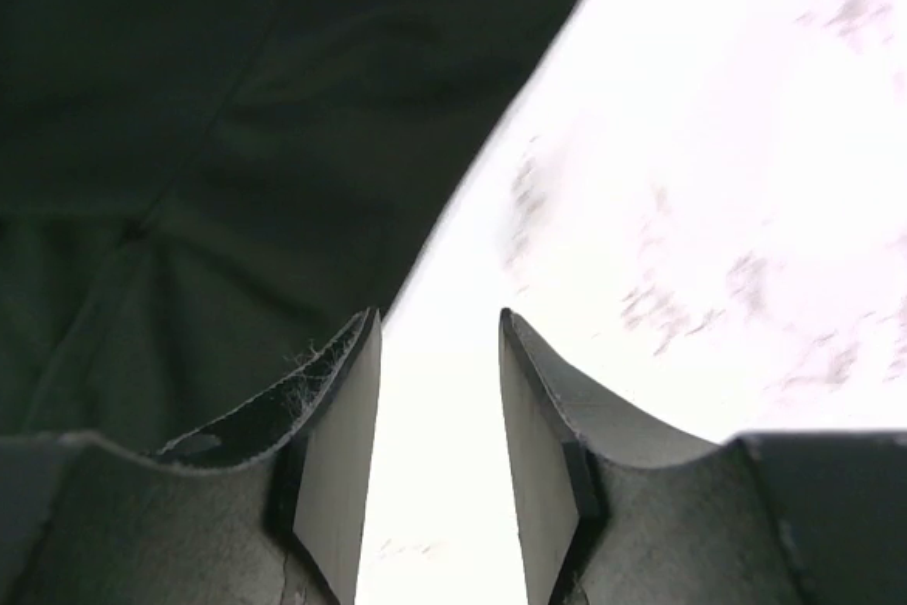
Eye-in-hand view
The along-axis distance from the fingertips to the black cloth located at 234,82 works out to 11 centimetres.
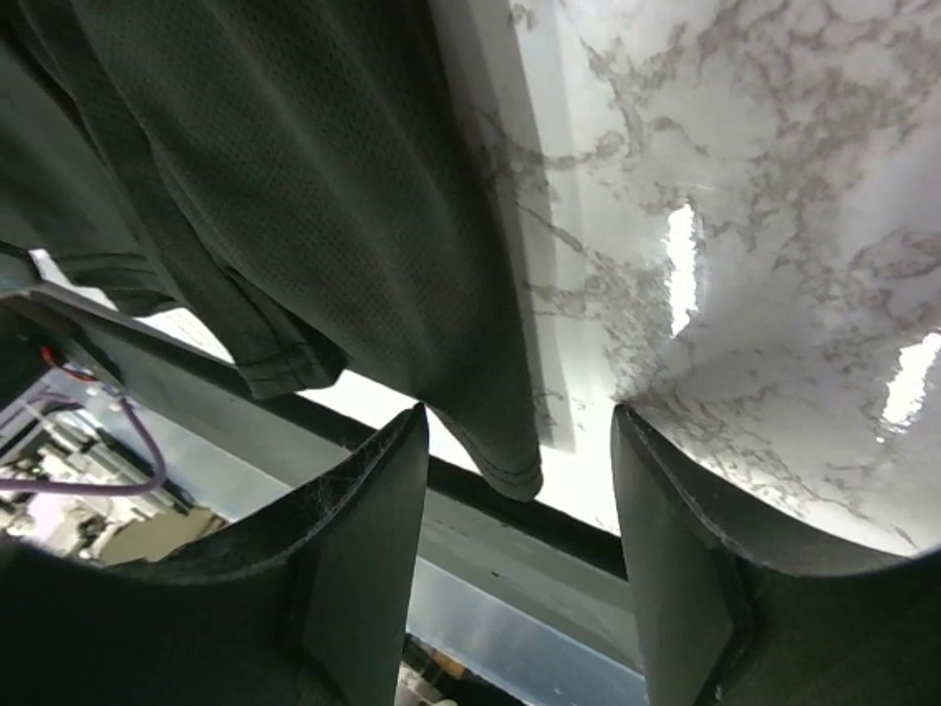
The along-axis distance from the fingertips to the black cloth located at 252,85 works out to 2 centimetres.
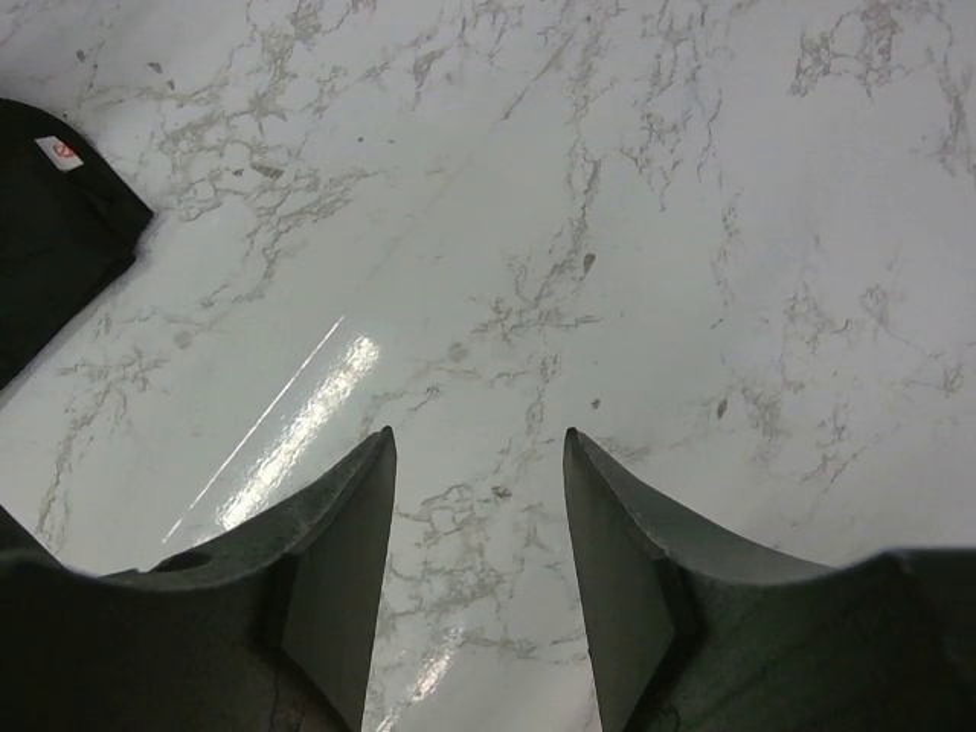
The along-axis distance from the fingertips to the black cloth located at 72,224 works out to 27 centimetres.
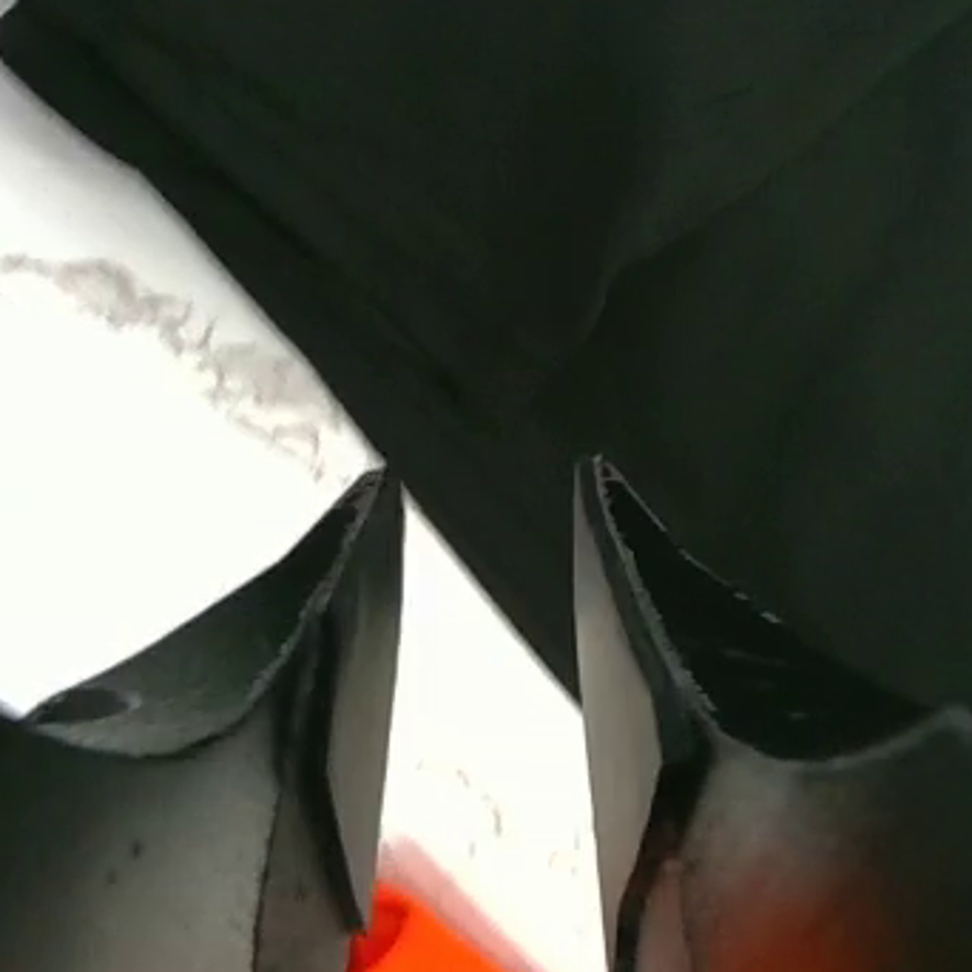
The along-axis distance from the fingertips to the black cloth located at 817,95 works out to 8 centimetres.
